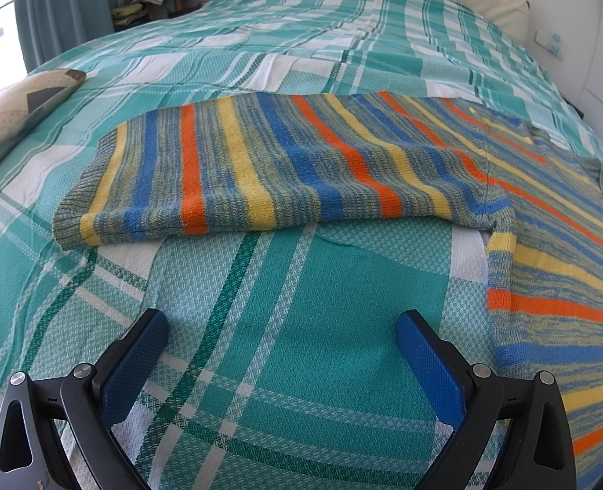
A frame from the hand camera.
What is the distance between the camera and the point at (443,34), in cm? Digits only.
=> 66.4
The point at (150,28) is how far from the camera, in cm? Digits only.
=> 60.0
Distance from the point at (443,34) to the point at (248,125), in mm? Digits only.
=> 1028
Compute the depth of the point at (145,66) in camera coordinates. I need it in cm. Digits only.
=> 23.1
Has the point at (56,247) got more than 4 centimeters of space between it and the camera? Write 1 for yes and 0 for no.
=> 1
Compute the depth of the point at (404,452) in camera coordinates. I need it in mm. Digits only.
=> 66
